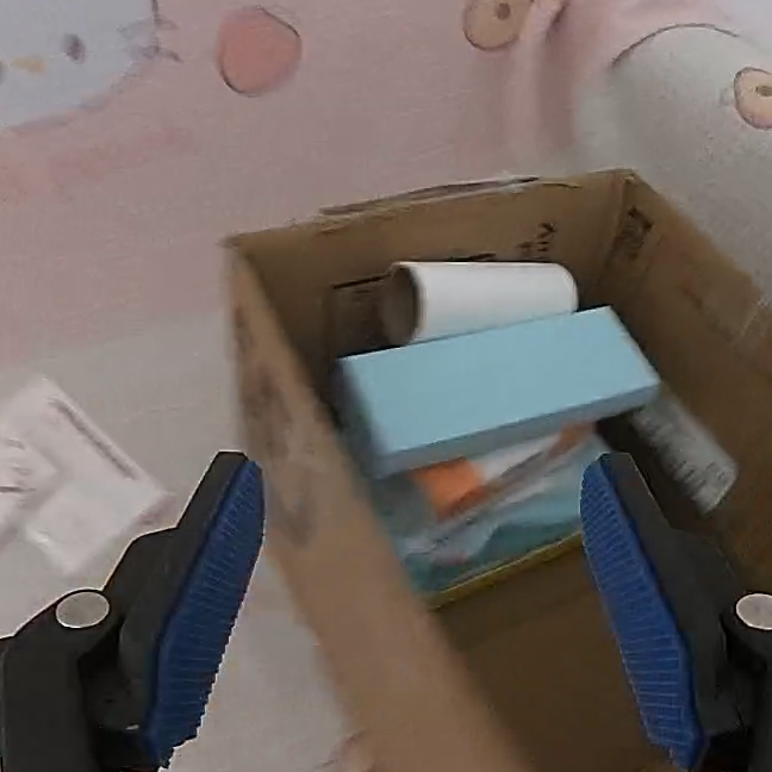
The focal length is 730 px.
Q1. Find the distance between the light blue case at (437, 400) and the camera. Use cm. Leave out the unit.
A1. 33.8

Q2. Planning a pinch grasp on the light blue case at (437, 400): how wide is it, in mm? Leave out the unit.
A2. 58

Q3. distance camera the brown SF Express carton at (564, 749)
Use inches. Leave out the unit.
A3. 13.0

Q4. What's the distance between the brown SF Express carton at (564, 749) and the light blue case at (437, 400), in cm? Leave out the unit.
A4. 20.5

